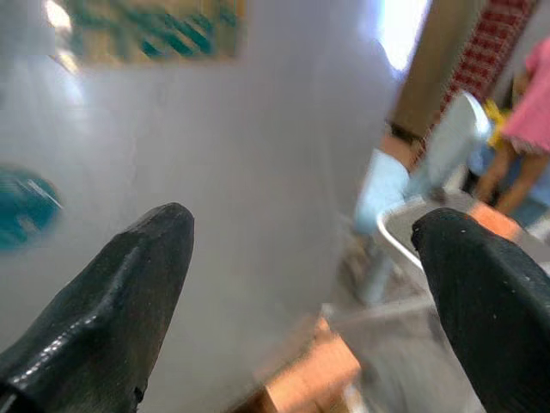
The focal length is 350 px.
The point at <153, 141> is how far from the camera?
Answer: roughly 9.9 inches
The point at <162, 60> or the point at <459, 117>, which one's closer?
Answer: the point at <162, 60>
camera to the point at <296, 156> distance pls
Answer: roughly 14.2 inches
Could you estimate how far the point at <452, 170> is from the camera?
Answer: roughly 33.1 inches
what depth is the point at <73, 218> at
Answer: roughly 9.7 inches
